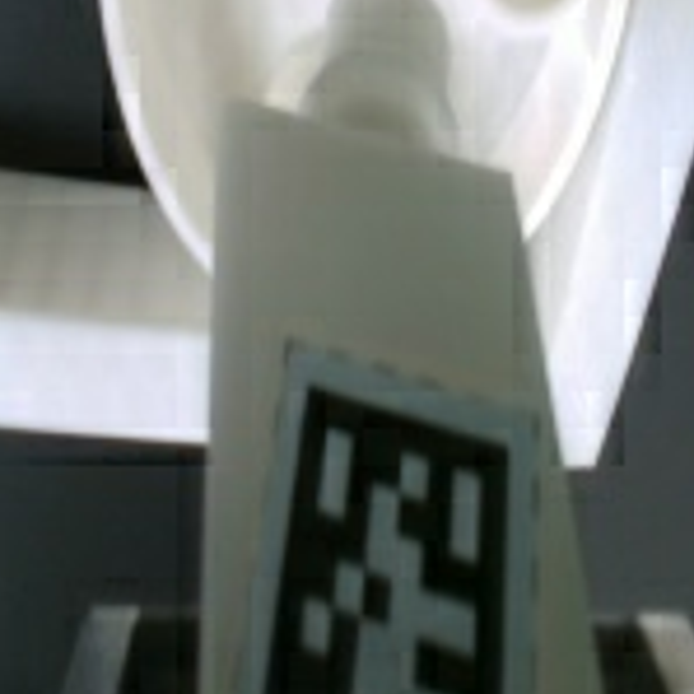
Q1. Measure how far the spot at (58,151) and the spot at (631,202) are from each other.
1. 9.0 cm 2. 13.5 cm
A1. 2

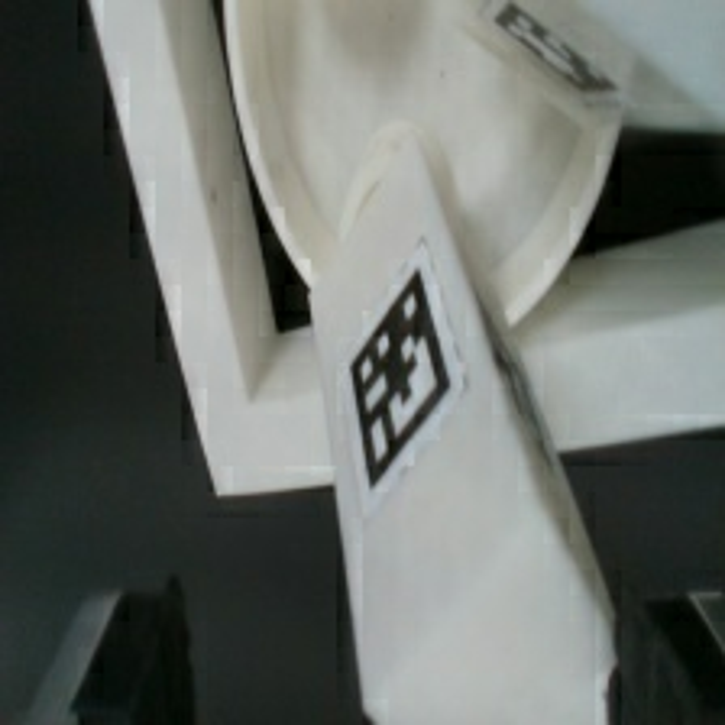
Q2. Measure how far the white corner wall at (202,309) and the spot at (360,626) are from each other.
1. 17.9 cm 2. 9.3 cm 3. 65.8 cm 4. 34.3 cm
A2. 2

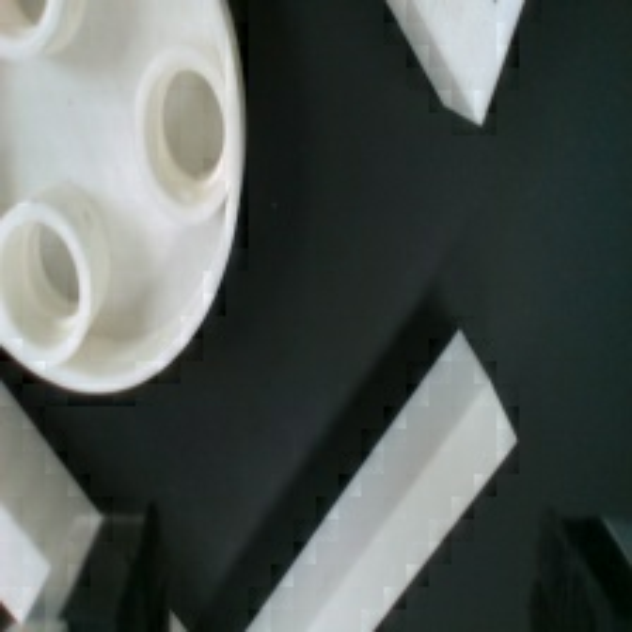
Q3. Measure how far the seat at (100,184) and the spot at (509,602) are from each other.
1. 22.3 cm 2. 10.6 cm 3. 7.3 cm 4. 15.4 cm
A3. 1

